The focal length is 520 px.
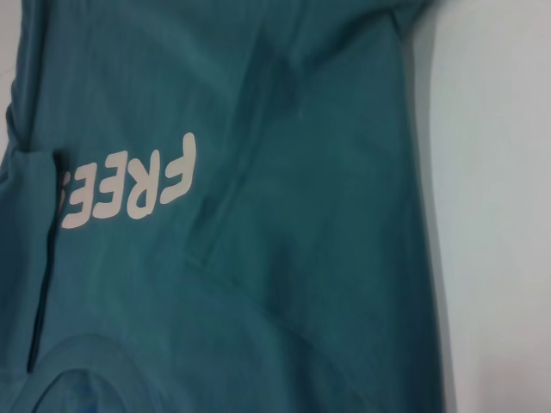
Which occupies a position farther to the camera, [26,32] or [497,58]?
[26,32]

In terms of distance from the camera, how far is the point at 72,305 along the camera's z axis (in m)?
0.398

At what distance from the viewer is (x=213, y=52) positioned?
37.3 centimetres

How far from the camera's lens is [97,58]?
48.1cm

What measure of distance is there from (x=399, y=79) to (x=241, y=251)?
0.128 meters

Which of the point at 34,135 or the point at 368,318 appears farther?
the point at 34,135

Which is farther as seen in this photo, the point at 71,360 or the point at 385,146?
the point at 71,360

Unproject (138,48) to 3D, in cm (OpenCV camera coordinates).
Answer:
(-12.0, -13.4, 44.1)

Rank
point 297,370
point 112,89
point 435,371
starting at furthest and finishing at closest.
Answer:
point 112,89 > point 297,370 > point 435,371

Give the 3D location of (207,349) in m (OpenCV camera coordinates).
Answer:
(-0.042, 0.081, 0.300)

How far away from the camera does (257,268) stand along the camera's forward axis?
0.956 ft

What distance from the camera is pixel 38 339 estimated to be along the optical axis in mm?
418

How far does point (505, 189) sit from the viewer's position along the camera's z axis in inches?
8.81

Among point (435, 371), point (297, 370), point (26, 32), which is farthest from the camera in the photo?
point (26, 32)

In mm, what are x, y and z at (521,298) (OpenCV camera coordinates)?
(95, 36, 209)

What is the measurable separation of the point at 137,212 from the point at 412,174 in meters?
0.214

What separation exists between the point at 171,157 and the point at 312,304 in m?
0.167

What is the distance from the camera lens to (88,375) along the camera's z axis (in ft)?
1.190

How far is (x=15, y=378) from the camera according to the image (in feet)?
1.378

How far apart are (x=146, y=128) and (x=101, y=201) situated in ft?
0.229

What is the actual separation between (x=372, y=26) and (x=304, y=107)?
5.7 cm

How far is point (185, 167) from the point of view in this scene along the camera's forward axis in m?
0.359

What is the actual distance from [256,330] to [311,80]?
14.7cm
